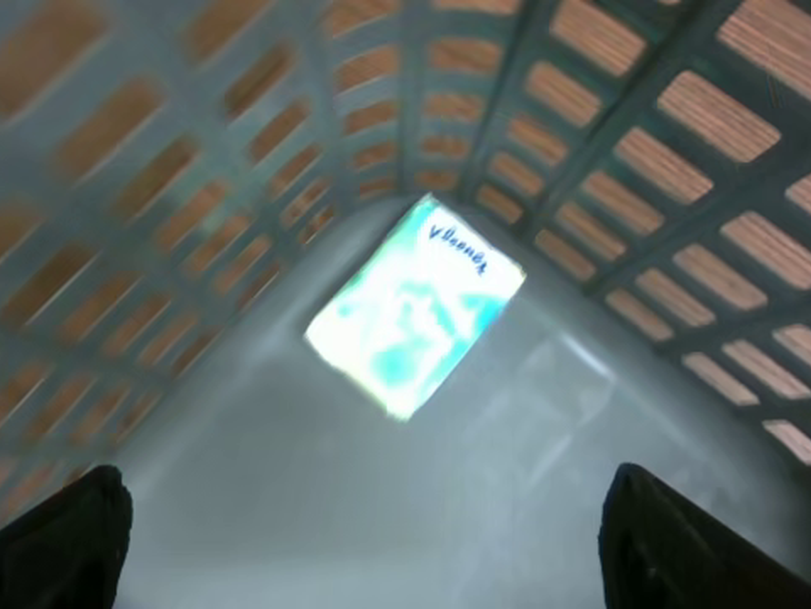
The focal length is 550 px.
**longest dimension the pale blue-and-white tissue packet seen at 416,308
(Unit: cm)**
roughly 7.6 cm

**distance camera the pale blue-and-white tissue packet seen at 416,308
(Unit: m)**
roughly 0.211 m

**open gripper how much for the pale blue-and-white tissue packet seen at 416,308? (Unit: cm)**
roughly 5.2 cm

